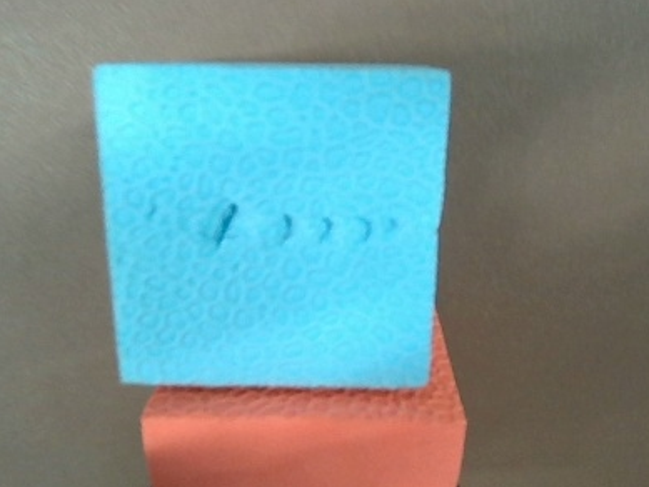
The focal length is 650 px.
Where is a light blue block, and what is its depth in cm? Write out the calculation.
Position in the image: (272, 190)
Edges: (107, 226), (437, 226)
Apparent span = 437 - 107 = 330 px
True span: about 5.3 cm
Depth = focal length * true span / apparent span = 650 * 5.3 / 330 = 10.4 cm
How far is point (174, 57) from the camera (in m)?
0.163
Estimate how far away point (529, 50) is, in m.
0.163
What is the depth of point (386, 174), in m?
0.101
